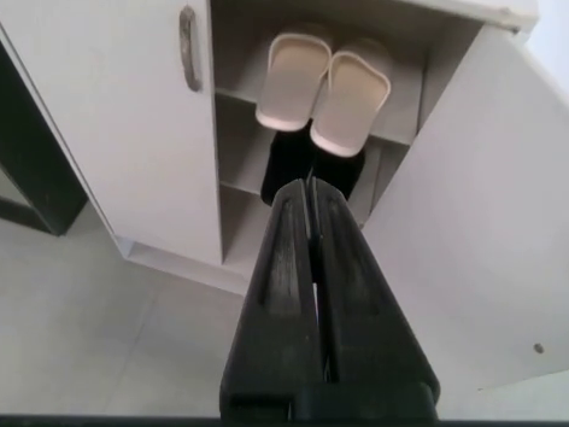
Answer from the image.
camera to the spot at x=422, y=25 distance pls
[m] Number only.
0.600

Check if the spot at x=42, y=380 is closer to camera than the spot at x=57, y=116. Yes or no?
no

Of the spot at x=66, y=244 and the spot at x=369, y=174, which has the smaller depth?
spot at x=369, y=174

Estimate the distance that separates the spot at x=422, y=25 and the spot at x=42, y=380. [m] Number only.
1.028

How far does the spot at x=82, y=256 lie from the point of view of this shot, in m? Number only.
1.006

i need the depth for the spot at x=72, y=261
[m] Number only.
1.000

